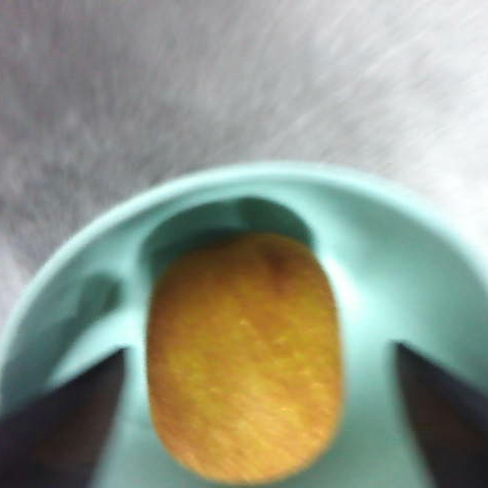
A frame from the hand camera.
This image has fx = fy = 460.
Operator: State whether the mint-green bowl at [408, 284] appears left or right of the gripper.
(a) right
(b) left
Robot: (a) right
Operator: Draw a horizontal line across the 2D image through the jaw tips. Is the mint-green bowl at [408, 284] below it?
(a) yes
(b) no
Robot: (b) no
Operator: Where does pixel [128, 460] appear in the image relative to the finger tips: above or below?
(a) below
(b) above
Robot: (a) below
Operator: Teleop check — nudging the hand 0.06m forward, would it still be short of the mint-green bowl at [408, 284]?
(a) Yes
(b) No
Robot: (b) No
